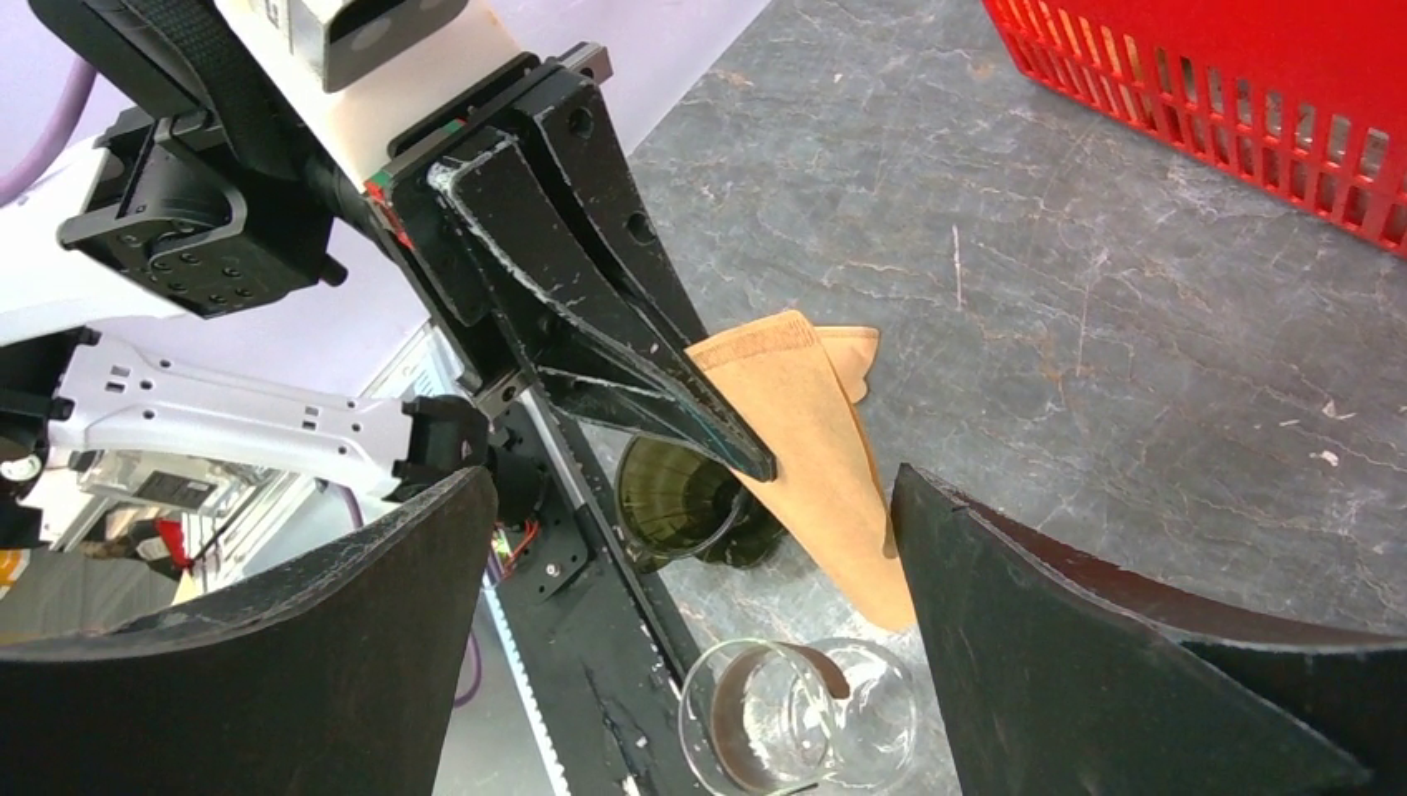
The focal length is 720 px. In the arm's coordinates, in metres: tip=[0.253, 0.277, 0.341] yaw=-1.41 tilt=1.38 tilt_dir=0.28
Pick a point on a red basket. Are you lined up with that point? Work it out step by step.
Red basket: at (1258, 82)
Going straight down, the gripper lands at: (850, 566)
Offset right in the image ≈ 0.176 m
Offset up in the image ≈ 0.220 m
Image right, in the arm's axes = (cos(yaw), sin(yaw)) = (cos(-1.41), sin(-1.41)) = (0.160, -0.987)
Image up, in the arm's axes = (-sin(yaw), cos(yaw)) = (0.987, 0.160)
Move = offset right × image right + offset up × image up = 0.176 × (0.160, -0.987) + 0.220 × (0.987, 0.160) = (0.245, -0.139) m
Goal = tip + move = (0.253, 0.277) + (0.245, -0.139) = (0.498, 0.138) m
Distance to move = √(0.245² + (-0.139)²) = 0.282 m
Lined up (within 0.02 m)? 0.282 ≥ 0.02, so no
